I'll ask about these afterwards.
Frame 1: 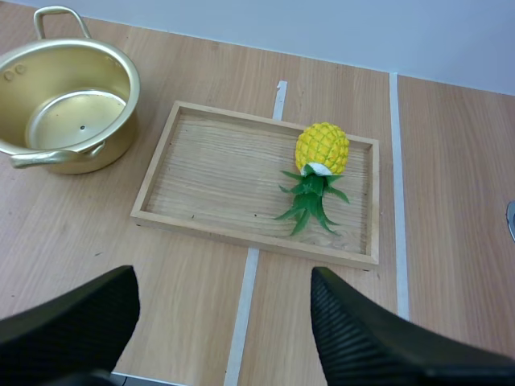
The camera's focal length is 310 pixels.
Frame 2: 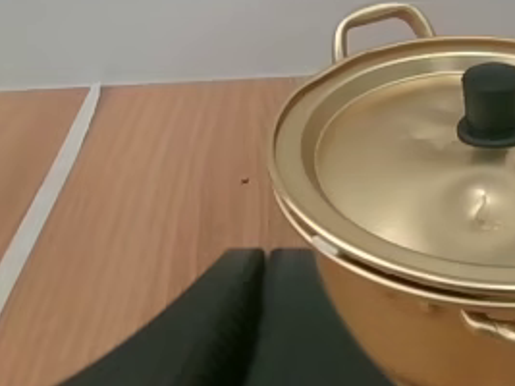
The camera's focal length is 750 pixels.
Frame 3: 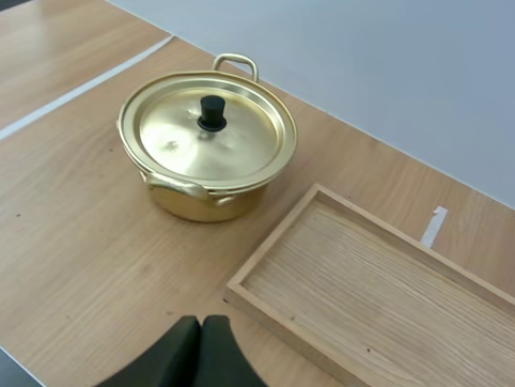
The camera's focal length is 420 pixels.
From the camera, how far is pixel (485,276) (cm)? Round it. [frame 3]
42 centimeters
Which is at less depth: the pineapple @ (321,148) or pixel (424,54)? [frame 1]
the pineapple @ (321,148)
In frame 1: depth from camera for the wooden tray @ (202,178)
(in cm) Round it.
36 centimeters
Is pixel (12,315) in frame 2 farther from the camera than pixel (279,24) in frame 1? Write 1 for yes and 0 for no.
0
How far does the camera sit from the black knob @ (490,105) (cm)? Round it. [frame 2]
26 centimeters
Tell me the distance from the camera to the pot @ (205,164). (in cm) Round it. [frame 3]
37 centimeters
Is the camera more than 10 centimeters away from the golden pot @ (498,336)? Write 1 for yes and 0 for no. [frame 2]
1
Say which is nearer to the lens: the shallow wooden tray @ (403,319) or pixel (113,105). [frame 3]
the shallow wooden tray @ (403,319)
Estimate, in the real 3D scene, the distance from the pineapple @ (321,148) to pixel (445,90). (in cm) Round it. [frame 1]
28 centimeters
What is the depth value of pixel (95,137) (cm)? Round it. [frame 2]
46 centimeters
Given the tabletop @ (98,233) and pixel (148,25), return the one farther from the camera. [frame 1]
pixel (148,25)
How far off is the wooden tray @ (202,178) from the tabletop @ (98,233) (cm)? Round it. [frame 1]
13 centimeters
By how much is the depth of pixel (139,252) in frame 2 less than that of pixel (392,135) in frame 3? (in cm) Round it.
16 centimeters
